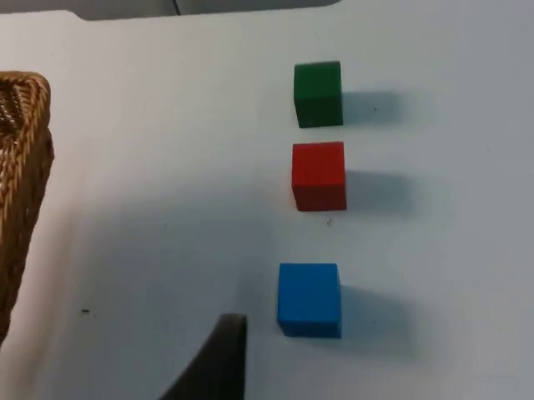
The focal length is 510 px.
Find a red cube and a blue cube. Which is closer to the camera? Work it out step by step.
Red cube: pixel (318, 174), depth ≈ 46.5 cm
Blue cube: pixel (309, 287), depth ≈ 41.4 cm
Compare the depths: 41.4 < 46.5
Answer: blue cube
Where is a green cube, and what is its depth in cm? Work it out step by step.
Location: (318, 79)
Endpoints: (316, 63), (320, 126)
Size in the image = sqrt((320 - 316)^2 + (126 - 63)^2) = 63 px
Actual size ≈ 6.6 cm
Distance from the camera = focal length * actual size / size in the image = 510 * 6.6 / 63 = 53.4 cm
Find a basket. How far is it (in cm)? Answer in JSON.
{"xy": [27, 150], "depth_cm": 40.9}
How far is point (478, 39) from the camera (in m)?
0.58
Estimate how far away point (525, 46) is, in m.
0.56
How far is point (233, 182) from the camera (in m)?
0.55
